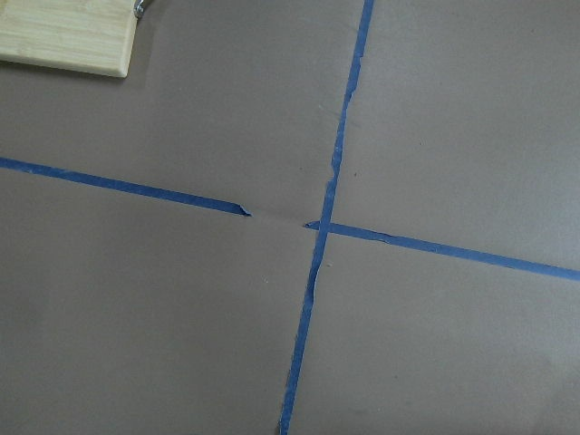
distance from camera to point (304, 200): 0.418 m
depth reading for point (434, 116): 0.427 m
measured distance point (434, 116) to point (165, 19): 0.291 m
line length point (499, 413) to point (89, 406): 0.399 m
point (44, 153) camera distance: 0.412 m
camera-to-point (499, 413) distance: 0.411 m
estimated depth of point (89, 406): 0.399 m
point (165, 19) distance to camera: 0.425 m
